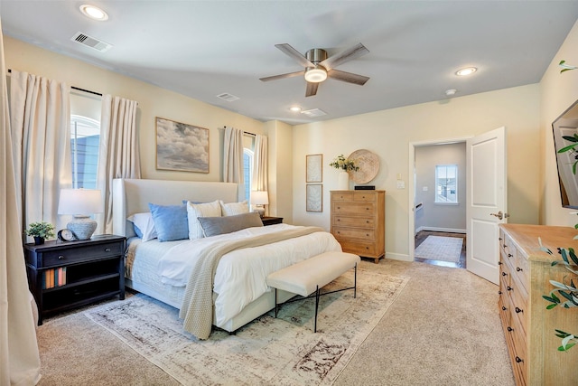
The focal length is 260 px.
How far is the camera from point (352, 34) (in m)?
2.55

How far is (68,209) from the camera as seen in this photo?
266 centimetres

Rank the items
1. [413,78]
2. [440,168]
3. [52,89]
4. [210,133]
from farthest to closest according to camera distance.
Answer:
[440,168], [210,133], [413,78], [52,89]

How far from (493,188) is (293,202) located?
3776 mm

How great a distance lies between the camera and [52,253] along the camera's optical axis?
2.48m

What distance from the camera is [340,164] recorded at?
5340mm

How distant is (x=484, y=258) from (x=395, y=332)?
2325 mm

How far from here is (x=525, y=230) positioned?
211 cm

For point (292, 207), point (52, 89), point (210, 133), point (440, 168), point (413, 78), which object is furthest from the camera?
point (440, 168)

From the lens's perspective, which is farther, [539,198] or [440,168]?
[440,168]

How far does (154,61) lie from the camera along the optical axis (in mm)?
3127

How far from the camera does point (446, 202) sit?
809 centimetres

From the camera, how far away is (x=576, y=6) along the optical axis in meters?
2.17

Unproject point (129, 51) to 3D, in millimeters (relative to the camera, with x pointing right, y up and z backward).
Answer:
(-1768, 1562, -2922)

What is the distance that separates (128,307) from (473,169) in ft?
16.1

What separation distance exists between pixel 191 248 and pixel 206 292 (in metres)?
0.55

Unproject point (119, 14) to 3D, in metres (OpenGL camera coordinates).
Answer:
(-1.47, 1.56, -2.29)

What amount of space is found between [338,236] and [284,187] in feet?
5.53

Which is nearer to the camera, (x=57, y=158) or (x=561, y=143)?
(x=561, y=143)

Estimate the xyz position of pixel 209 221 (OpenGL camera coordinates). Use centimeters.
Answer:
(-95, -35, -318)

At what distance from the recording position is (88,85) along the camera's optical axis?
3.21 m

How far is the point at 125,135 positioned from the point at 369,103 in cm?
382

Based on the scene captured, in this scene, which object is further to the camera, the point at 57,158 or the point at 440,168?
the point at 440,168
